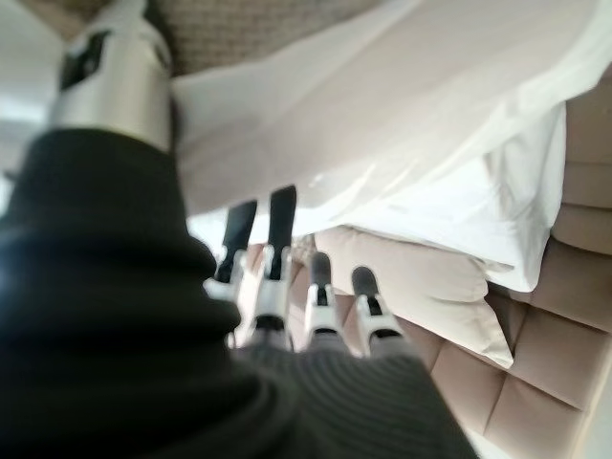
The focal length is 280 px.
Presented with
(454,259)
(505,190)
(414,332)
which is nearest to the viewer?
(505,190)

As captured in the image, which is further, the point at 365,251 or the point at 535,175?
the point at 365,251

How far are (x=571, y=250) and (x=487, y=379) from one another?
43.7 cm

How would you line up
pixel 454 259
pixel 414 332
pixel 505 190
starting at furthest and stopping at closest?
pixel 414 332
pixel 454 259
pixel 505 190

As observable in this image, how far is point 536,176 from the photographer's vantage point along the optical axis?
40.4 cm

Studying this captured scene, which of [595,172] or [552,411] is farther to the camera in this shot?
[552,411]

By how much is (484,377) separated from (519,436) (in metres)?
0.163

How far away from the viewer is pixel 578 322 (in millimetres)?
688

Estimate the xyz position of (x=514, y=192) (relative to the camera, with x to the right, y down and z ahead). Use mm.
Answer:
(349, -66, 408)

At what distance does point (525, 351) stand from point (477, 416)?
0.254 metres

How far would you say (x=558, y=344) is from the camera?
71.7 cm

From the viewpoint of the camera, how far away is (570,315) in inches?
27.38

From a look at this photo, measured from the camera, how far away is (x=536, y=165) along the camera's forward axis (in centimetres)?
38.8

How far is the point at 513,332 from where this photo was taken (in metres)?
0.783

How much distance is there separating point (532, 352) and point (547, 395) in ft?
0.372

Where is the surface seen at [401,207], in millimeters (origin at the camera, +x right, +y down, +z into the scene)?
(248, -58, 562)

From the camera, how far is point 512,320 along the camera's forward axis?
78.3 centimetres

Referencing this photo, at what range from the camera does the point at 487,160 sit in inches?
13.47

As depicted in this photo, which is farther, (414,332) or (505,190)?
(414,332)

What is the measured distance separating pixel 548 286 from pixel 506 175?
56.5cm

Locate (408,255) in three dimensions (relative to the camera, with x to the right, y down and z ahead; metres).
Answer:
(0.371, 0.052, 0.793)

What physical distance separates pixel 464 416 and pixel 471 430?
0.040 meters

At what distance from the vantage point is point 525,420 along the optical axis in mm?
762
